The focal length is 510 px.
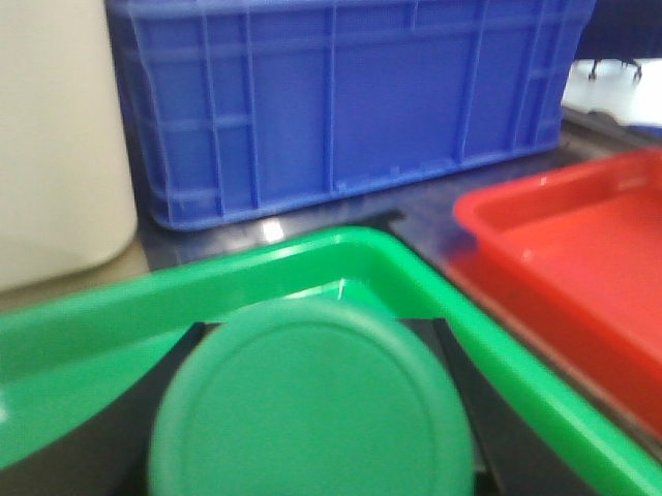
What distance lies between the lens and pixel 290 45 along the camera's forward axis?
35.8cm

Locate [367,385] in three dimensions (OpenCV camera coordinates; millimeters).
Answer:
(7, 25, 80)

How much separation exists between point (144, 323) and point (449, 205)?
10.44 inches

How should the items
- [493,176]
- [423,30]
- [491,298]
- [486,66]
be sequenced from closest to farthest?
[491,298] < [423,30] < [486,66] < [493,176]

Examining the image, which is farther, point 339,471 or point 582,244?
point 582,244

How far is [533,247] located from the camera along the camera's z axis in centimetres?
37.1

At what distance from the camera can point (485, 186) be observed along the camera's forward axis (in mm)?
462

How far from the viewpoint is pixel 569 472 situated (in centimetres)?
6.9

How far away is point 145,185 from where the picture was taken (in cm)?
41.9

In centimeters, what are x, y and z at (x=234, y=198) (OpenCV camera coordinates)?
(-6.7, -2.1, 39.6)

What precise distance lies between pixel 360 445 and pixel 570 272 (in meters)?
0.313

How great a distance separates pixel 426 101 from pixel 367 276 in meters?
0.185

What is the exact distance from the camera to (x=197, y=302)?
0.297 meters

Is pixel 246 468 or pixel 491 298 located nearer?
pixel 246 468

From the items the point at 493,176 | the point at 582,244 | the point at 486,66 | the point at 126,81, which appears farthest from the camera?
the point at 493,176

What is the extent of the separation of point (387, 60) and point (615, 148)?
0.921ft

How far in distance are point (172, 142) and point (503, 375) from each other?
10.07 inches

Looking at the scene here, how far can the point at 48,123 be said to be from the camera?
28.8cm

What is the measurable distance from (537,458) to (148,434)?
56mm

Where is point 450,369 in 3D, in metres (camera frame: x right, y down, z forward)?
(0.025, 0.027, 0.097)

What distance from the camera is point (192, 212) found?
38.4 centimetres

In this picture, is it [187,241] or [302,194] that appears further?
[302,194]

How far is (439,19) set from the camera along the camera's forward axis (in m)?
0.401
